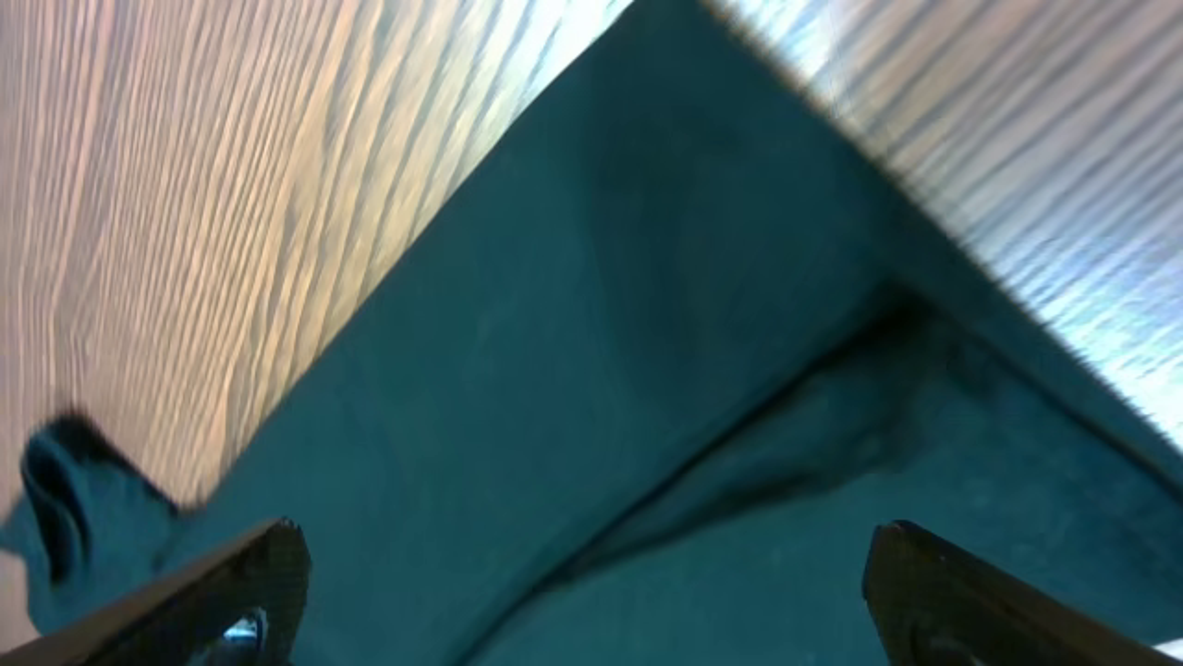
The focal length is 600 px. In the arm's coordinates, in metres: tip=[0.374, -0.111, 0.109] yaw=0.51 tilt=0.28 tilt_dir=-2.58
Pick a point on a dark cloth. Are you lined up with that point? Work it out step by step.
Dark cloth: at (679, 369)
Where the gripper would land: (688, 292)
Offset right in the picture ≈ -0.001 m
Offset up in the picture ≈ -0.028 m
Picture right, in the arm's axes = (cos(yaw), sin(yaw)) = (cos(0.51), sin(0.51)) = (0.873, 0.488)
Picture up, in the arm's axes = (-sin(yaw), cos(yaw)) = (-0.488, 0.873)
Move = offset right × picture right + offset up × picture up = -0.001 × (0.873, 0.488) + (-0.028) × (-0.488, 0.873) = (0.013, -0.025) m
New position = tip + move = (0.374, -0.111) + (0.013, -0.025) = (0.387, -0.136) m
Distance to move = √(0.013² + (-0.025)²) = 0.028 m
Lined up (within 0.02 m)? 0.028 ≥ 0.02, so no
